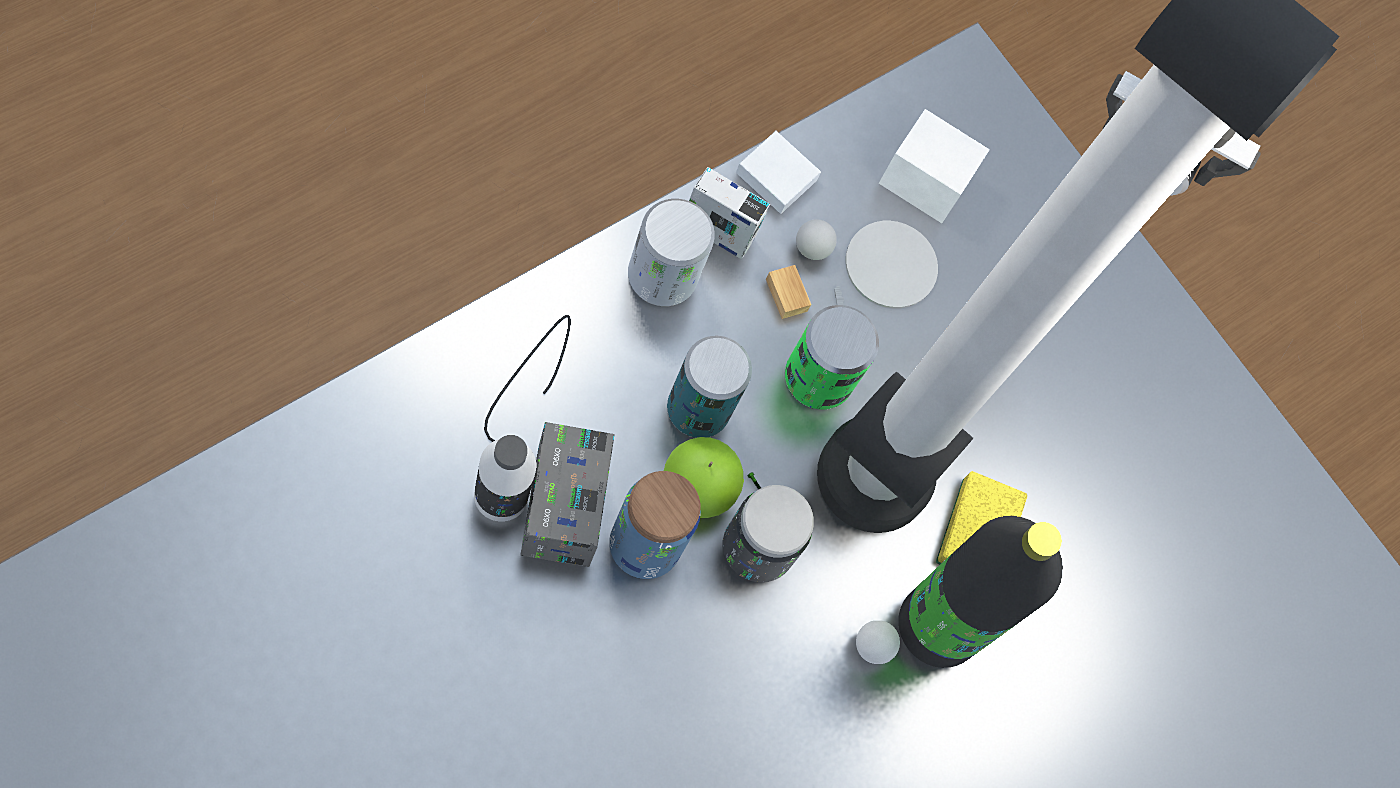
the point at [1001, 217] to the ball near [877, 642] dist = 0.5 m
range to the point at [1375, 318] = 3.0 m
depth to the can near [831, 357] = 1.8 m
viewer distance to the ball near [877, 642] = 1.8 m
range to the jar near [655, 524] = 1.7 m
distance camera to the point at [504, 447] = 1.7 m
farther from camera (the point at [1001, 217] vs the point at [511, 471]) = the point at [1001, 217]
